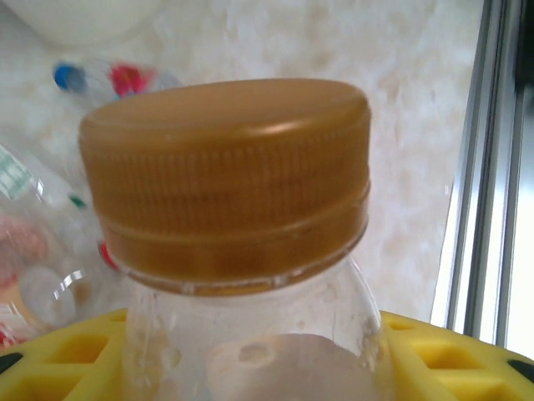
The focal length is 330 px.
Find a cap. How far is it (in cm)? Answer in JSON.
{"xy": [69, 77], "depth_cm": 36.8}
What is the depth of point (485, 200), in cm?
28.0
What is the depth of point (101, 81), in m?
0.384
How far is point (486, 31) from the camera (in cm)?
33.6
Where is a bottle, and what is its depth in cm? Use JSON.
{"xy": [123, 74], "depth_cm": 32.2}
